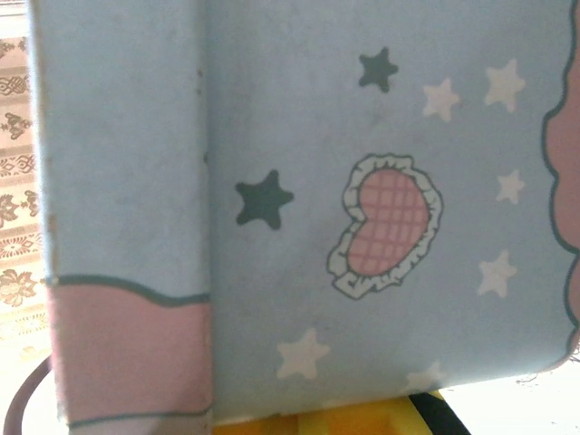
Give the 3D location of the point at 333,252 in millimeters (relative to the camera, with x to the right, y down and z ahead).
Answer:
(6, 5, 48)

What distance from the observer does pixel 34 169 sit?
2.086 feet

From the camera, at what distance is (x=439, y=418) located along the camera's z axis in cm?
5.6

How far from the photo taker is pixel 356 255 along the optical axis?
0.161ft

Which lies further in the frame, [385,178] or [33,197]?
[33,197]

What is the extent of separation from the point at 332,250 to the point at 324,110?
0.060ft

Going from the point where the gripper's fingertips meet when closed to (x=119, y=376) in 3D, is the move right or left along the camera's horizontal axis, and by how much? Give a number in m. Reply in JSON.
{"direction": "left", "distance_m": 0.023}

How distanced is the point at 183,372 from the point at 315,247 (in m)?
0.024

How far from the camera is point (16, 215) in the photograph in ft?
2.057

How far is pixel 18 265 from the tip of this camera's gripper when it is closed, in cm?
72.8

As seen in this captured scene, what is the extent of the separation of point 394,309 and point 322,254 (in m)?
0.015

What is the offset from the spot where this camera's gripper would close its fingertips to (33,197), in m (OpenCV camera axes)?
(-0.470, -0.072, 0.541)

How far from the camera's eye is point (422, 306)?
0.053m

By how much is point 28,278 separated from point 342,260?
0.763 m

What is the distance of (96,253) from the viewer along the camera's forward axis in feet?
0.137

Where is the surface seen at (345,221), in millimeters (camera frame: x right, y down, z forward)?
(7, 1, 48)

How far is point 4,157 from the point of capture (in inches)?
24.56

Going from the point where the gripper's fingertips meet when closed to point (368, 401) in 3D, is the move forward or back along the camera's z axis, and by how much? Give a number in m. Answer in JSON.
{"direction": "back", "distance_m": 0.035}

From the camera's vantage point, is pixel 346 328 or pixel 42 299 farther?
pixel 42 299

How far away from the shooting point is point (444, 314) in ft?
0.178

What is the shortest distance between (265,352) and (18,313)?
76.9 cm

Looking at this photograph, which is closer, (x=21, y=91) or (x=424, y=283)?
(x=424, y=283)

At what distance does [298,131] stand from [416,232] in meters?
0.022

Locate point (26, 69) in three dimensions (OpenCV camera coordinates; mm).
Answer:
(-483, -268, 635)

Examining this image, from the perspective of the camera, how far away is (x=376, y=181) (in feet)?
0.157
